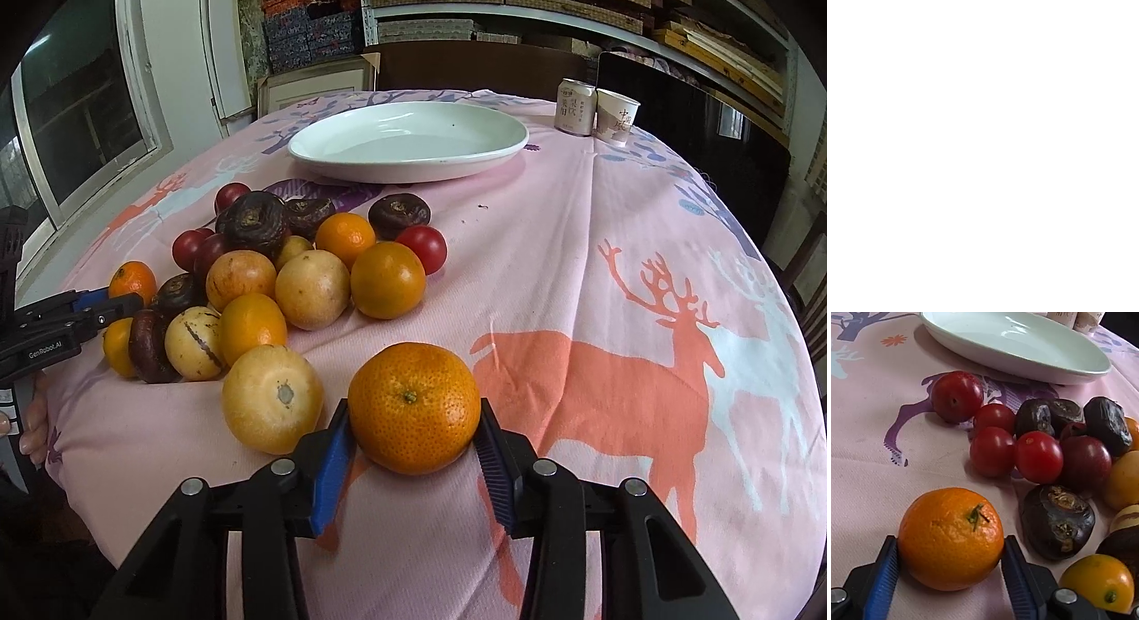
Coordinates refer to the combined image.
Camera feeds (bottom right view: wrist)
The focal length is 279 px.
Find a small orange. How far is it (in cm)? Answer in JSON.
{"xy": [952, 538], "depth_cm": 10.1}
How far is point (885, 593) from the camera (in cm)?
9.2
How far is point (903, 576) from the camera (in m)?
0.120
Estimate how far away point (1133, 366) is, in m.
0.410
